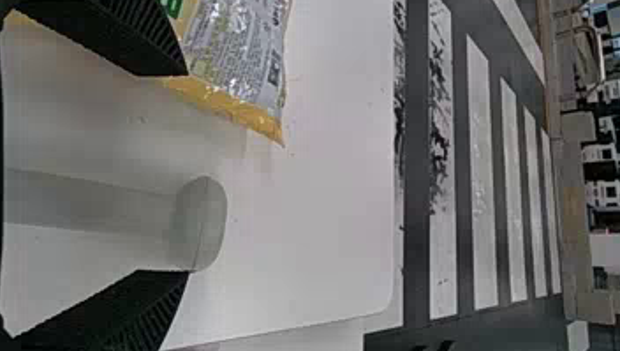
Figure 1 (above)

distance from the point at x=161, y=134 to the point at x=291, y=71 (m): 0.18
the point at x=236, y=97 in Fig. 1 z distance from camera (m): 0.31
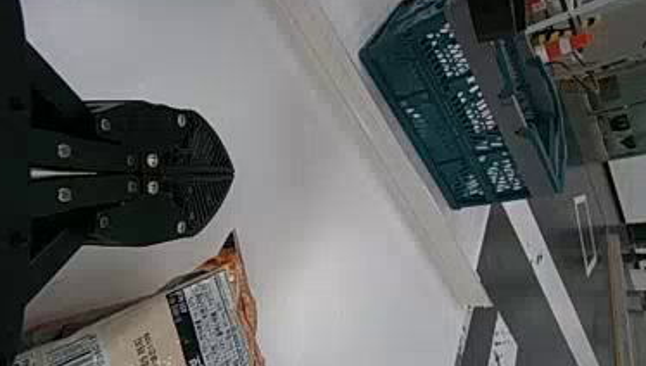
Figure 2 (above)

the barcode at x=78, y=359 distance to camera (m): 0.16
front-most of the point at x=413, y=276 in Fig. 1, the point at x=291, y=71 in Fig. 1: point at x=291, y=71 in Fig. 1
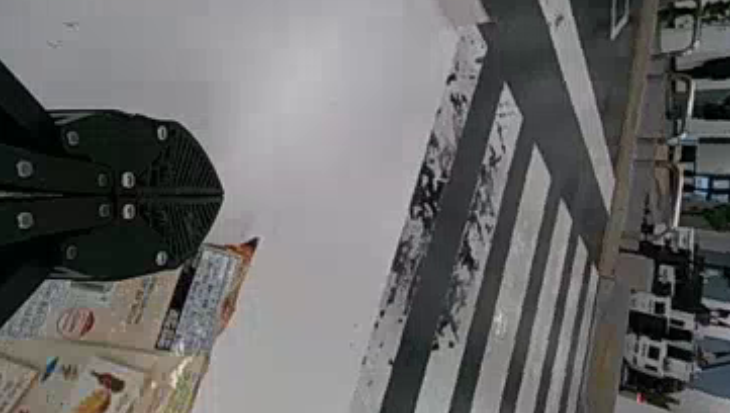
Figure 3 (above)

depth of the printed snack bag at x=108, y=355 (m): 0.22
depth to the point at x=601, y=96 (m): 4.93
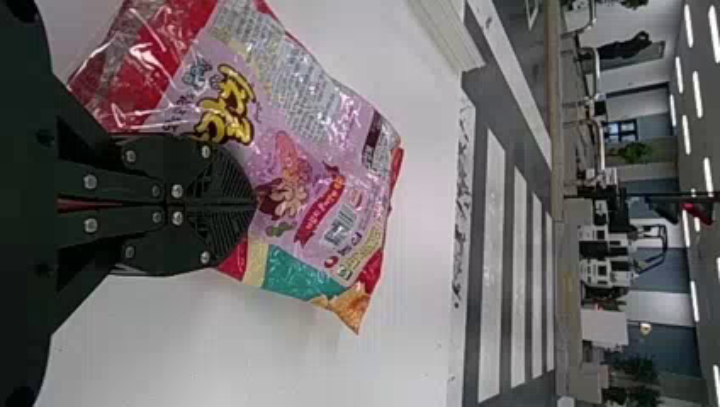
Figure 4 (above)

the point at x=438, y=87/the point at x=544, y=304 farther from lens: point at x=544, y=304
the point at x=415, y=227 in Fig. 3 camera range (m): 2.02
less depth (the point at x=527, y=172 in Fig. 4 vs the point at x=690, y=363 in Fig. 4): point at x=527, y=172 in Fig. 4
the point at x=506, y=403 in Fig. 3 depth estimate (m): 3.27
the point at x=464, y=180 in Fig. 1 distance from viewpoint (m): 2.80
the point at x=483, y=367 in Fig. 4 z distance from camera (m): 2.80
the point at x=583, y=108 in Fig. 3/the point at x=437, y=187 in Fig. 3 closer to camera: point at x=437, y=187 in Fig. 3
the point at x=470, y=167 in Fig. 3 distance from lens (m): 2.41
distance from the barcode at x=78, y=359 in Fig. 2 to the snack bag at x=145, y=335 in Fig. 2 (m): 0.03
